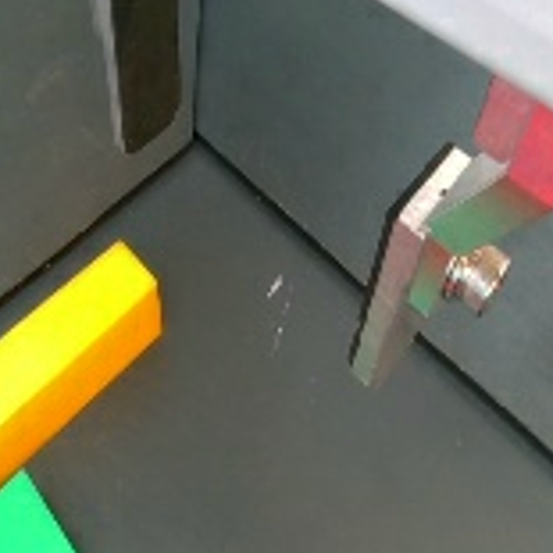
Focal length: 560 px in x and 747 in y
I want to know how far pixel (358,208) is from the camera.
384 millimeters
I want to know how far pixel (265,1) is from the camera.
412 millimeters
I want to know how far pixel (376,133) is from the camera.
380 millimeters
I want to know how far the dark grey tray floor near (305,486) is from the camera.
309 millimeters
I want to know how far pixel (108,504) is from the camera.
291 millimeters
